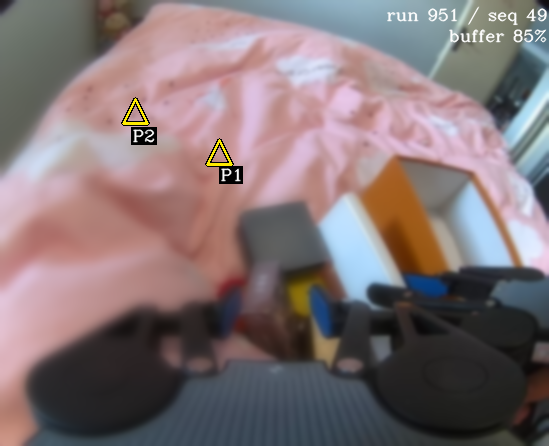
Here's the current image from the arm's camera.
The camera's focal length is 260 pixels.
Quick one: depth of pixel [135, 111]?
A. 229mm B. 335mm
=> B.
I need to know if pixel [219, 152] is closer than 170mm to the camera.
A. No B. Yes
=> A.
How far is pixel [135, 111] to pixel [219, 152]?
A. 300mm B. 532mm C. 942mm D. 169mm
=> D.
